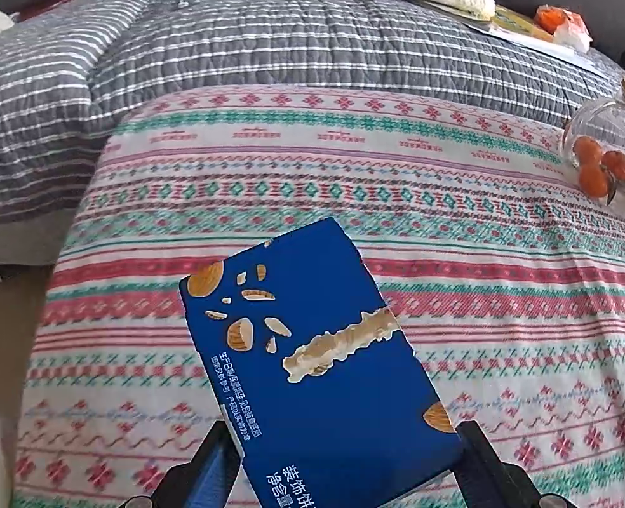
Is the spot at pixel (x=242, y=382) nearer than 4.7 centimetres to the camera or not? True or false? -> False
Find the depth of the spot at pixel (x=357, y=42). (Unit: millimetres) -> 387 millimetres
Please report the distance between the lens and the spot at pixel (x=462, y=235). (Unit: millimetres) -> 273 millimetres
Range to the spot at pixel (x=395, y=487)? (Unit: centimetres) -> 8.1 centimetres
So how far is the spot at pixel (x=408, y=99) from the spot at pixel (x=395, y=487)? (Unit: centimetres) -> 36.7 centimetres
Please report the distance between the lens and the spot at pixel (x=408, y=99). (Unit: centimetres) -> 36.7 centimetres
